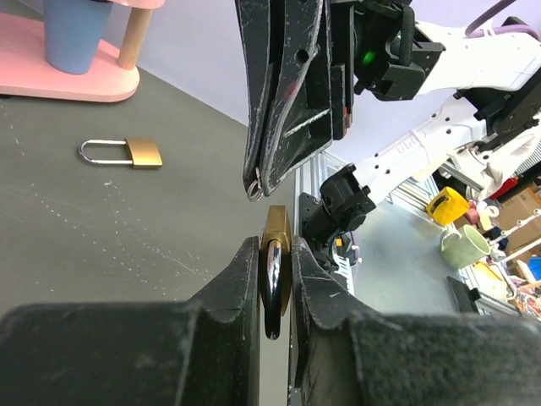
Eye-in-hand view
When point <438, 232> and point <137, 295> are compared by distance to the camera, the closer is point <137, 295>.
Along the camera's viewing axis, point <161, 273> is 42.4 centimeters out.
Point <293, 245> has a depth from the camera of 12.9 centimeters.
The camera sees point <109, 259> at a depth of 40.0 centimeters.
Of point <485, 218> and point <359, 48>, the shallower in depth is point <359, 48>.
The distance from point <293, 245> to point <485, 218> is 370.9 centimeters.
Measured point to point, point <359, 48> and point <161, 273> are 34.5 centimeters apart.
